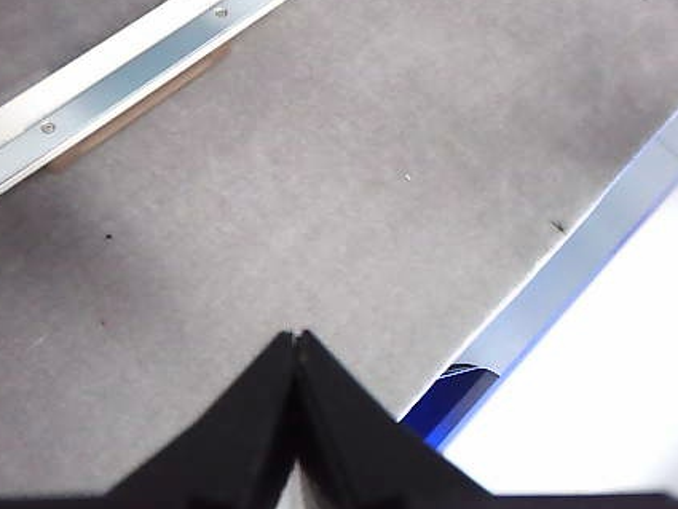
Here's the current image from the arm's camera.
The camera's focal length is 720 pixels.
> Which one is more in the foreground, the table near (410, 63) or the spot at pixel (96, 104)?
the spot at pixel (96, 104)
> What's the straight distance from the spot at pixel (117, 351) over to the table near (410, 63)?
26.4 centimeters
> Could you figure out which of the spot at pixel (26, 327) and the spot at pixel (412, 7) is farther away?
the spot at pixel (412, 7)
